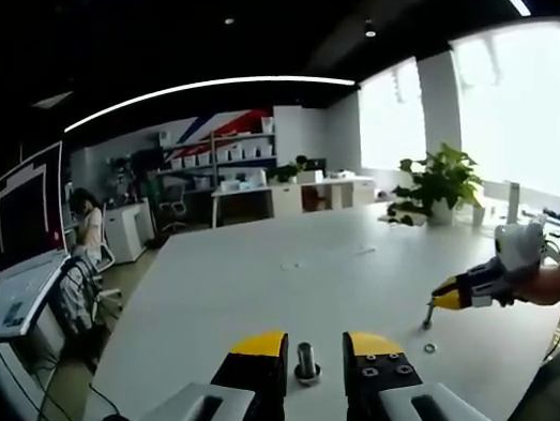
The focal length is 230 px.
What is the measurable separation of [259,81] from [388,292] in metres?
4.858

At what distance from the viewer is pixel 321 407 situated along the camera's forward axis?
0.188 meters

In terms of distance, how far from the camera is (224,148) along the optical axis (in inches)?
193.34

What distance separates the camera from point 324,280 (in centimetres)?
50.0

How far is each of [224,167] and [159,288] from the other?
4.688 meters

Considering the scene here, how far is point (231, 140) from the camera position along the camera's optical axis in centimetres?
492.9

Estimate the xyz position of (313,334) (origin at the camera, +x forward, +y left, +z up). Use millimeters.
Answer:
(325, -49, -200)

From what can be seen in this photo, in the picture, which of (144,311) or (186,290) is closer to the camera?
(144,311)

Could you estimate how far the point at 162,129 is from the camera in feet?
15.575

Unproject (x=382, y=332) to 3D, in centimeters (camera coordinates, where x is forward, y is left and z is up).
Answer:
(29.9, -16.1, -19.5)

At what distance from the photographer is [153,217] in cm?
342.0

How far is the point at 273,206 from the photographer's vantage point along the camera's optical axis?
2.961 m

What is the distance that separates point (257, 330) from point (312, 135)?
5472mm

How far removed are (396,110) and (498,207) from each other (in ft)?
8.382

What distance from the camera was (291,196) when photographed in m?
2.957

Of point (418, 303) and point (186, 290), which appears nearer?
point (418, 303)

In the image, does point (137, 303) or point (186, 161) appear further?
point (186, 161)

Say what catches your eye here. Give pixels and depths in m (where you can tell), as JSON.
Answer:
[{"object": "tall stud", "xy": [306, 360], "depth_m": 0.224}, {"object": "seated person", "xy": [88, 223]}, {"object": "white table", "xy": [275, 281], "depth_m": 0.521}, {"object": "laptop", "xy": [24, 223]}, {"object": "washer", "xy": [432, 348], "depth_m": 0.233}, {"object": "small stud", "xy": [429, 314], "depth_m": 0.275}]
